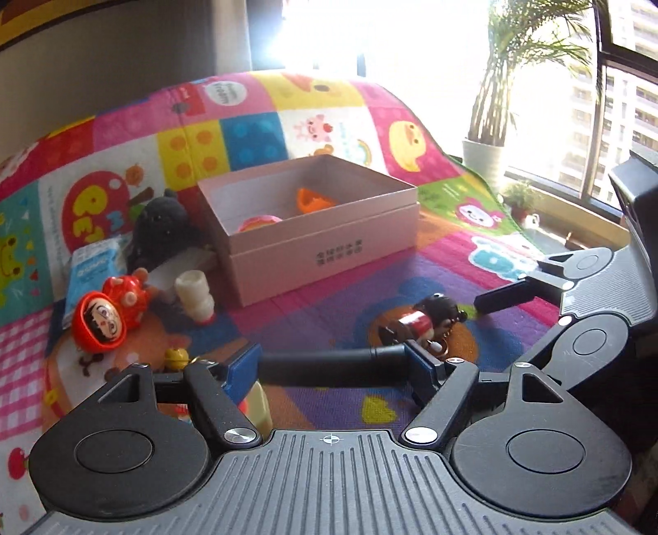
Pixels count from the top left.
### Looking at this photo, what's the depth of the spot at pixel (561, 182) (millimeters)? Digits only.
1554

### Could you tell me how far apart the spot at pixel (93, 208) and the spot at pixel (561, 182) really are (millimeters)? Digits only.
2288

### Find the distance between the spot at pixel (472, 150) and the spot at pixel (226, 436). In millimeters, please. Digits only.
1789

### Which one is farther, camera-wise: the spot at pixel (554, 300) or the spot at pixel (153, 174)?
spot at pixel (153, 174)

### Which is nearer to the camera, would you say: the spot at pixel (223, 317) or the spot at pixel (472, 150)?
spot at pixel (223, 317)

